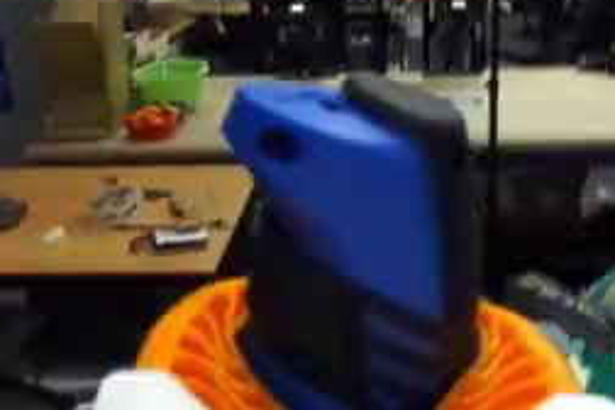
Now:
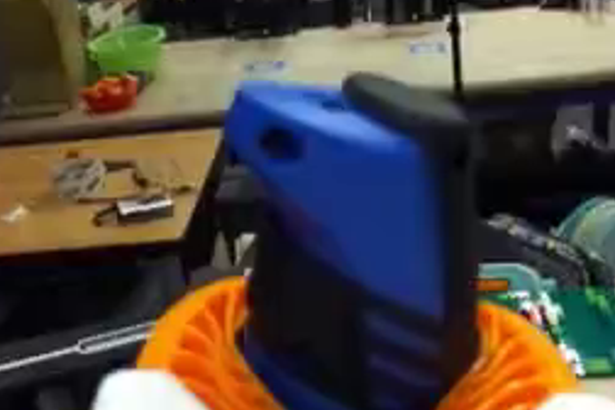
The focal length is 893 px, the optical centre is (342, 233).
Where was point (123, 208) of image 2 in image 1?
[159, 237]
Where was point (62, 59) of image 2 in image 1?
[107, 86]
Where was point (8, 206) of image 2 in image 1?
[46, 226]
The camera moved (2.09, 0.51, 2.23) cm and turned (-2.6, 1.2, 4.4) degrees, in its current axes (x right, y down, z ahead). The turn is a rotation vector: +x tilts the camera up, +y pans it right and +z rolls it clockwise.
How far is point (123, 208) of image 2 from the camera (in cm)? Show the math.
Same point in image 1: (159, 237)
Lens distortion: small
Corrected for the turn = (159, 237) rotated by (2.6, -1.2, -4.4) degrees = (139, 211)
Parallax in x = 139 - 123 = 16 px
Pixels from centre = 139 - 342 = -203 px
Depth = (focal length * move right - pixels from centre * move ahead) / parallax = (893 * 2.09 - (-203) * 2.23) / 16 = (1866.37 - (-452.69)) / 16 = 2319.06 / 16 = 144.9 cm
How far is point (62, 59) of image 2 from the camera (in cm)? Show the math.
Same point in image 1: (107, 86)
Lens distortion: small
Corrected for the turn = (107, 86) rotated by (2.6, -1.2, -4.4) degrees = (73, 63)
Parallax in x = 73 - 62 = 11 px
Pixels from centre = 73 - 342 = -269 px
Depth = (focal length * move right - pixels from centre * move ahead) / parallax = (893 * 2.09 - (-269) * 2.23) / 11 = (1866.37 - (-599.87)) / 11 = 2466.24 / 11 = 224.2 cm
